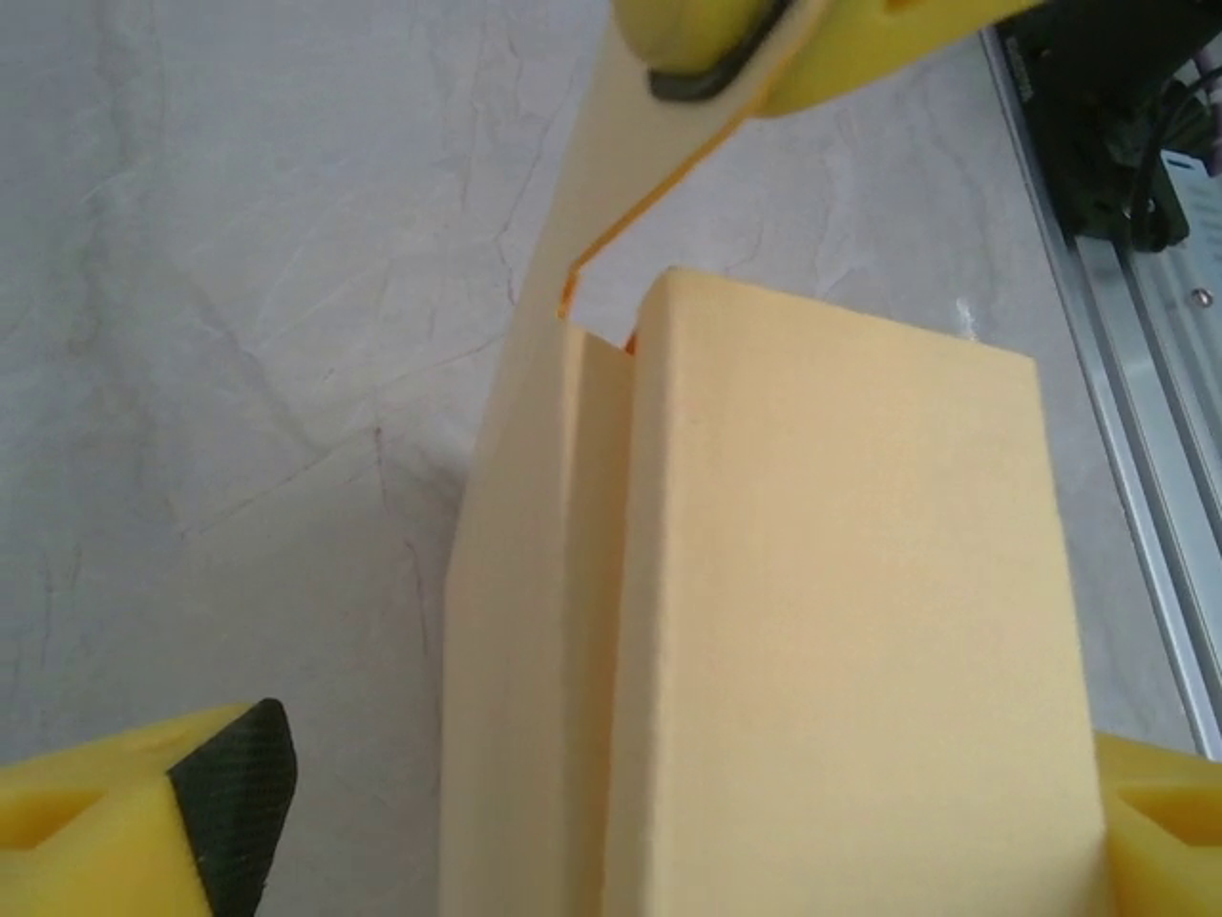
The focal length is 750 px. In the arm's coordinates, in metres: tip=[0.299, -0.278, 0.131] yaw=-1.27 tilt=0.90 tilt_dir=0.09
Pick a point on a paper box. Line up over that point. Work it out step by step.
Paper box: pixel (823, 633)
Going straight down, the gripper lands at: (606, 744)
Error right in the picture: about 0.006 m
Error up in the picture: about 0.006 m
Picture right, in the arm's axes = (cos(yaw), sin(yaw)) = (cos(-1.27), sin(-1.27)) = (0.296, -0.955)
Picture up, in the arm's axes = (-sin(yaw), cos(yaw)) = (0.955, 0.296)
Move = error right * picture right + error up * picture up = 0.006 * (0.296, -0.955) + 0.006 * (0.955, 0.296) = (0.008, -0.004) m
Goal = tip + move = (0.299, -0.278) + (0.008, -0.004) = (0.307, -0.282) m
Distance to move = sqrt(0.008^2 + (-0.004)^2) = 0.009 m
Lined up already (within 0.02 m)? 0.009 < 0.02, so yes
